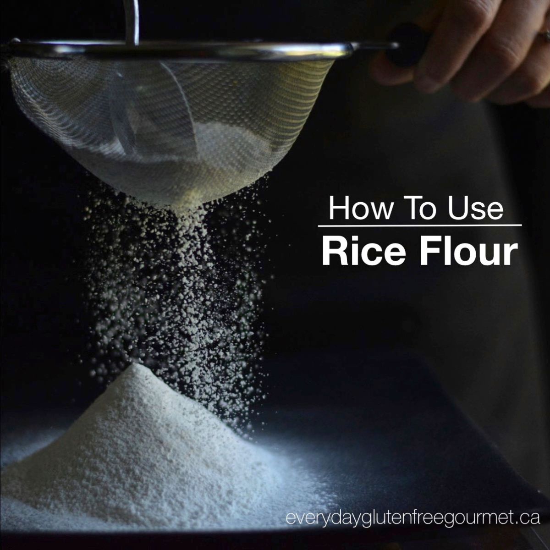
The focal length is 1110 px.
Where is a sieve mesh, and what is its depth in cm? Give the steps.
Pixel: (170, 119)
Edge pixels: (22, 110), (302, 126)
Span in pixels = sqrt((302 - 22)^2 + (126 - 110)^2) = 280 px
Real span ≈ 13.8 cm
Distance = focal length * real span / span in pixels = 1110 * 13.8 / 280 = 54.7 cm
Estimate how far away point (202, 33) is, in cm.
62.6
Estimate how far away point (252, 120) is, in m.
0.549
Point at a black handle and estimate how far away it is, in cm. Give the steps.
Pixel: (407, 44)
Edge pixels: (397, 65), (417, 24)
Span in pixels = sqrt((417 - 397)^2 + (65 - 24)^2) = 46 px
Real span ≈ 2.2 cm
Distance = focal length * real span / span in pixels = 1110 * 2.2 / 46 = 53.1 cm
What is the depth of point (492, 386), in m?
0.686
